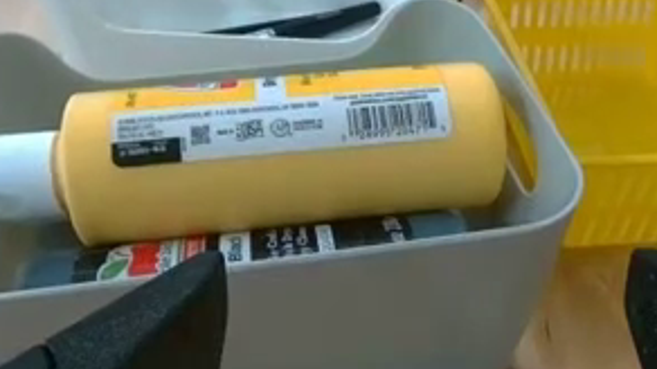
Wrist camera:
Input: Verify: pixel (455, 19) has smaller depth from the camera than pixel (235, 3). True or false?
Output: true
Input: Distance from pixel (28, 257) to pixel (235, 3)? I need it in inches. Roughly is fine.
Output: My estimate is 9 inches.
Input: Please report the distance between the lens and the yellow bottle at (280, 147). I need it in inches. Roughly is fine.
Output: 9 inches.
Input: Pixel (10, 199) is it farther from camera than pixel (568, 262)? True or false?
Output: false
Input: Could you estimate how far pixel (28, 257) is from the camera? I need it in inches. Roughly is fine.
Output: It's roughly 10 inches from the lens.
